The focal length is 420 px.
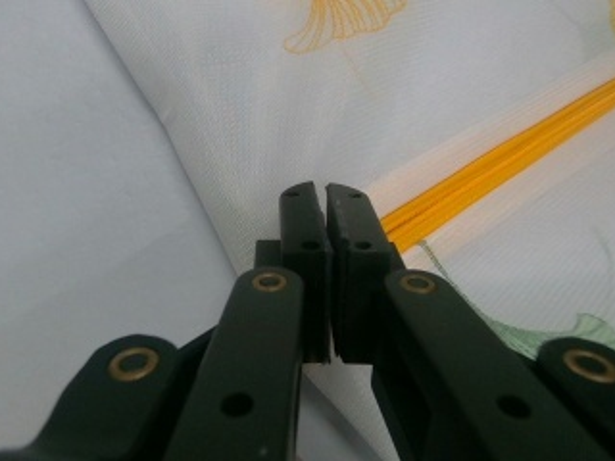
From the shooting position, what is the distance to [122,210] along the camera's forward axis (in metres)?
0.107

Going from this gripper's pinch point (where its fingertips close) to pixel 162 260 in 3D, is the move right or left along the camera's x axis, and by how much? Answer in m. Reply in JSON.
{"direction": "left", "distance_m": 0.038}

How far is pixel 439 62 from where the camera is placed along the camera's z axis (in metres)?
0.144

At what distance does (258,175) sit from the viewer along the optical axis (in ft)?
0.393

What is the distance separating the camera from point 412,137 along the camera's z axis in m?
0.134

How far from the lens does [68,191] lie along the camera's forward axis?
0.348 feet

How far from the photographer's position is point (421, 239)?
0.399 feet

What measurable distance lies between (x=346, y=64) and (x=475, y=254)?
73mm

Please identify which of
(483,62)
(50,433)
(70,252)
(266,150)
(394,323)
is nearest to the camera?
(50,433)

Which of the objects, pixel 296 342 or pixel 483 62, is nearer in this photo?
pixel 296 342

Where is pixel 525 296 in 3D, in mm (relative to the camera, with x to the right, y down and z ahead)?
(63, 19, 123)

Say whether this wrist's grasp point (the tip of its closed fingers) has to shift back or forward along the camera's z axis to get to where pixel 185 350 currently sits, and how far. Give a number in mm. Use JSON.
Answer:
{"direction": "back", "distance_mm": 45}

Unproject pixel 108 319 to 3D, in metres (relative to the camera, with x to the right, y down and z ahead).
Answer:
(-0.048, 0.021, 0.098)

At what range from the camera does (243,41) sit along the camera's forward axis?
132 millimetres

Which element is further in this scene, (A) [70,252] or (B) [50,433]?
(A) [70,252]

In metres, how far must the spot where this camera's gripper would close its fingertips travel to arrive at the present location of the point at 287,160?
0.024

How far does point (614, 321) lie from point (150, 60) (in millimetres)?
157

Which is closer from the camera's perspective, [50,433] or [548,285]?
[50,433]

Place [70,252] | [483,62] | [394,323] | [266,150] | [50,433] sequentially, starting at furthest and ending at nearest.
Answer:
[483,62]
[266,150]
[70,252]
[394,323]
[50,433]

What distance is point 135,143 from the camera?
11.5 cm

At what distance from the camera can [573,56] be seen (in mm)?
156

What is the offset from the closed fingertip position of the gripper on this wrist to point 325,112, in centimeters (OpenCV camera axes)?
(0.5, -3.2, 2.3)

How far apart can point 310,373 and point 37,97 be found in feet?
0.336

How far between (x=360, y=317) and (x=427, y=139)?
0.250 ft

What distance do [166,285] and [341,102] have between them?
0.077 metres

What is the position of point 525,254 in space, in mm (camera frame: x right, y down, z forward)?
(65, 7, 127)

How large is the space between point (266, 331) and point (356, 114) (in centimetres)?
9.0
